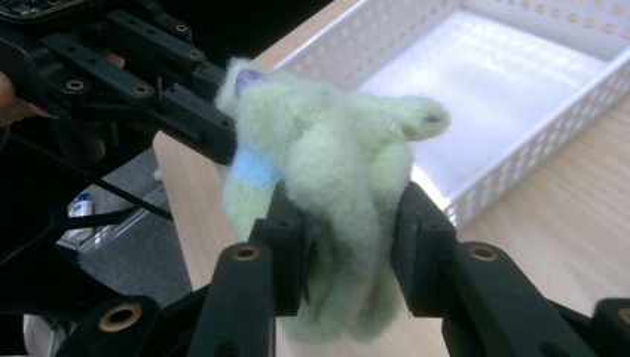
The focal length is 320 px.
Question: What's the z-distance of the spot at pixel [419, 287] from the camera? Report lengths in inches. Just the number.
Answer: 2.9

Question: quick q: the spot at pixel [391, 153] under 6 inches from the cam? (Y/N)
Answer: Y.

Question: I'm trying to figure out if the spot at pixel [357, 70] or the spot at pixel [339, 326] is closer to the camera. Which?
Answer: spot at pixel [339, 326]

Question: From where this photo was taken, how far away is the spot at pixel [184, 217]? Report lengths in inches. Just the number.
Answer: 14.4

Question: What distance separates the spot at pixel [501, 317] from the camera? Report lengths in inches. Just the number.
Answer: 2.0

